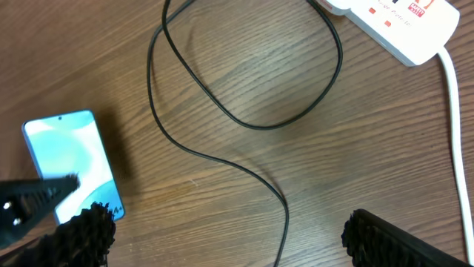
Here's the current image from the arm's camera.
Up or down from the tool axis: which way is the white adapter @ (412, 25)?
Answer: You'd move up.
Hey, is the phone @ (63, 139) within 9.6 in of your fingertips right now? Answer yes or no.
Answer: No
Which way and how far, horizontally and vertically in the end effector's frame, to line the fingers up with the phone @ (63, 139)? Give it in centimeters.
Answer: Move 22.2 cm to the left and 6.4 cm down.
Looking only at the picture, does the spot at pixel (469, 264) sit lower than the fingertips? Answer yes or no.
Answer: Yes.
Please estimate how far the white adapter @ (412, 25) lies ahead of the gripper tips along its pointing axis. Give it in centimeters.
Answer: 21.0 cm more.
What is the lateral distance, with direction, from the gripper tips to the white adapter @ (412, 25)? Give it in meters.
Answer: 0.189 m to the right.
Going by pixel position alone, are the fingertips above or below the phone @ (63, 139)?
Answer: In the frame, the fingertips are below the phone @ (63, 139).
